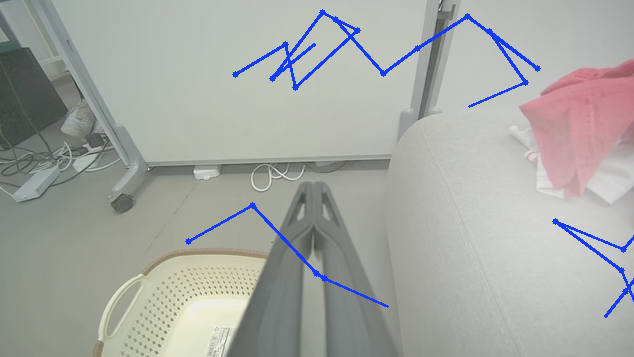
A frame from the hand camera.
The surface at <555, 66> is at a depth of five hundred ninety-two millimetres.
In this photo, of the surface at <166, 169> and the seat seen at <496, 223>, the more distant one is the surface at <166, 169>.
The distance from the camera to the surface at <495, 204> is two hundred fifty millimetres.
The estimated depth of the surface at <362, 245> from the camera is six hundred thirty-one millimetres.
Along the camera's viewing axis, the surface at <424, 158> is three hundred sixty-eight millimetres out.
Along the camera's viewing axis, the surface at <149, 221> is seven hundred fifty-six millimetres out.
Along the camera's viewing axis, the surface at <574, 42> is five hundred fifty-one millimetres out.
